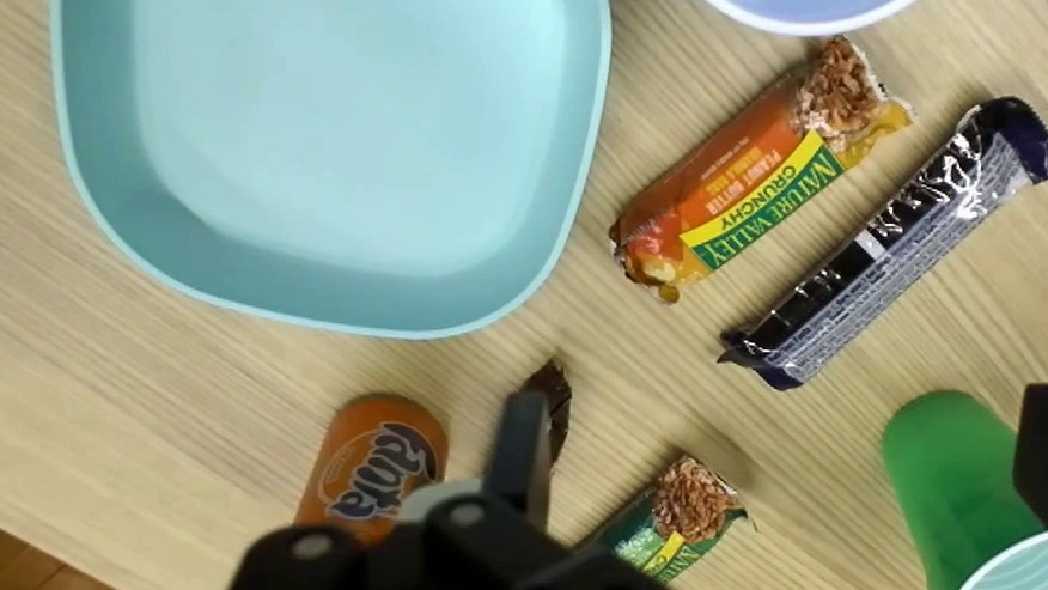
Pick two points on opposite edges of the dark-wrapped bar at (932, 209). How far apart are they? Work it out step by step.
Actual size ≈ 15.7 cm
Opposite edges: (741, 366), (1042, 120)
Size in pixels = √((1042 - 741)² + (366 - 120)²) = 389 px
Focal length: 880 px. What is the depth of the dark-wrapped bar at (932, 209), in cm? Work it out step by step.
Depth = focal length × actual size / size in pixels = 880 × 15.7 / 389 = 35.5 cm
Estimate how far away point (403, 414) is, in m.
0.39
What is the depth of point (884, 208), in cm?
36.4
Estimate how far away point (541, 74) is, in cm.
34.1
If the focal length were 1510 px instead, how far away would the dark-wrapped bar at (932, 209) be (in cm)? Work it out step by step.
Depth = focal length × actual size / size in pixels = 1510 × 15.7 / 389 = 60.9 cm
